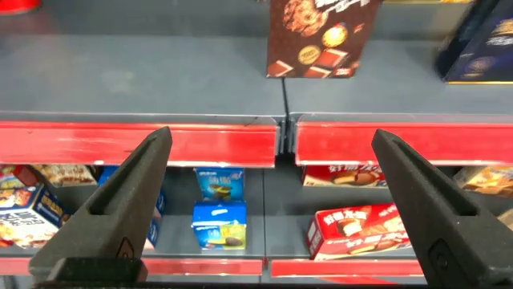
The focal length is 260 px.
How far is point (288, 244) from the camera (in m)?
0.55
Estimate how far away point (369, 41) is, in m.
0.30
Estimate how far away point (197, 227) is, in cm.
45.8
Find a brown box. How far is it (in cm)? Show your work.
Position in the image: (321, 28)
Edges: (268, 38), (367, 38)
Size in pixels = 367 - 268 = 99 px
Physical size ≈ 8.6 cm
Distance from the camera = focal length * physical size / size in pixels = 260 * 8.6 / 99 = 22.6 cm
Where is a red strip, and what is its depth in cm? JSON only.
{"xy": [333, 143], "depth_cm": 22.9}
